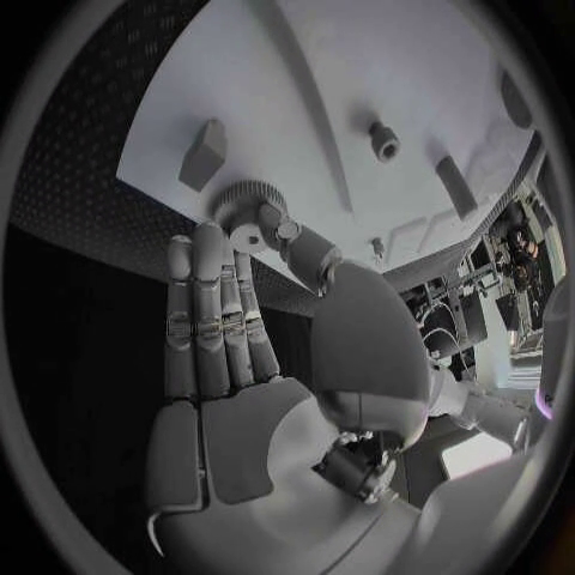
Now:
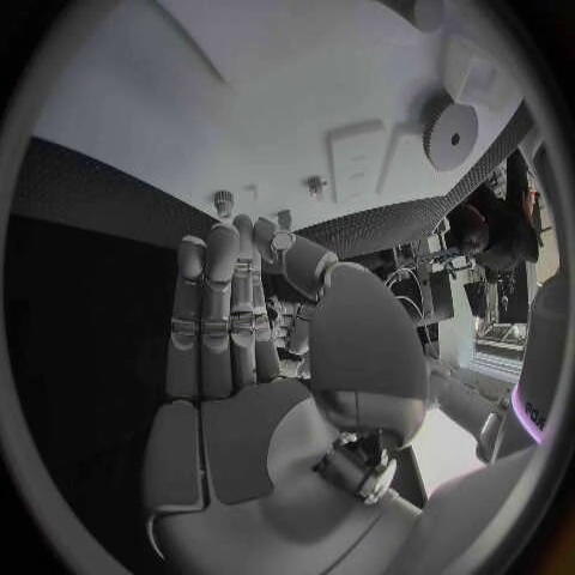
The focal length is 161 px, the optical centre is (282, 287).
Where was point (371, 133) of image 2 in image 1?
[419, 224]
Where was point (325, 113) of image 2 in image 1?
[394, 219]
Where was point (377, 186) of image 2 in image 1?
[419, 248]
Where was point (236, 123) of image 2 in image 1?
[342, 228]
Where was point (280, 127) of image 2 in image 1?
[367, 229]
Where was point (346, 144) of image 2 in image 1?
[403, 233]
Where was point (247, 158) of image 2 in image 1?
[339, 246]
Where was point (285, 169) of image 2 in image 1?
[360, 250]
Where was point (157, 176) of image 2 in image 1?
[270, 256]
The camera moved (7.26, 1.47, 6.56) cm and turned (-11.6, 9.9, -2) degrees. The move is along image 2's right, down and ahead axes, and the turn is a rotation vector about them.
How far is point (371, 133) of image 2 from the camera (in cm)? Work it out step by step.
In image 1: (419, 224)
Lens distortion: too large to triangulate
Depth by eye ≈ 10.3 cm
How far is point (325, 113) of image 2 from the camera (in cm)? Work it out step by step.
In image 1: (394, 219)
Lens distortion: too large to triangulate
Depth by eye ≈ 9.2 cm
